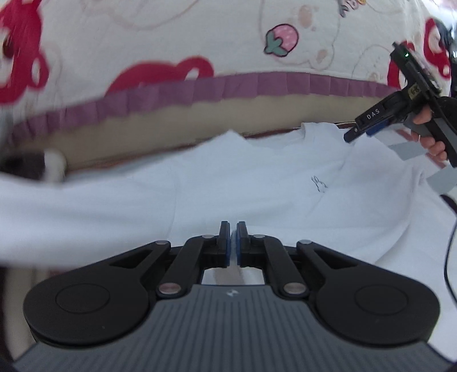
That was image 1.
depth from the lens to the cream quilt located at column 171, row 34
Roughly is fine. about 0.27m
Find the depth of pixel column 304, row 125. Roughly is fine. about 0.48m
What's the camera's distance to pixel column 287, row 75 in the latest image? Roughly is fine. about 0.39m
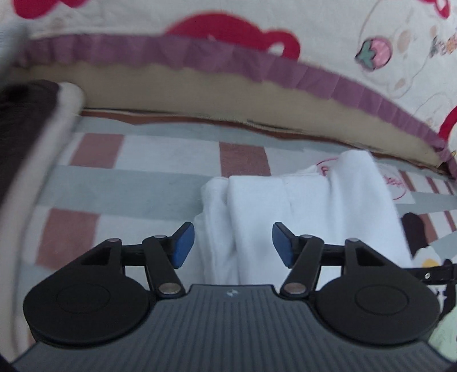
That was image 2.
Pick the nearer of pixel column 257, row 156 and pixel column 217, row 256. pixel column 217, row 256
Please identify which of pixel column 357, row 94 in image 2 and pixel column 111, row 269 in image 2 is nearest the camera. pixel column 111, row 269 in image 2
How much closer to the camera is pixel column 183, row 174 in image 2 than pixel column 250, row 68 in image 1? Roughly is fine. 0.11m
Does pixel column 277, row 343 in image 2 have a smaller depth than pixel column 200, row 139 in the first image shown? yes
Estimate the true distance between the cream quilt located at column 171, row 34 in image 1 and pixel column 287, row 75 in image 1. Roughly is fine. about 0.24m
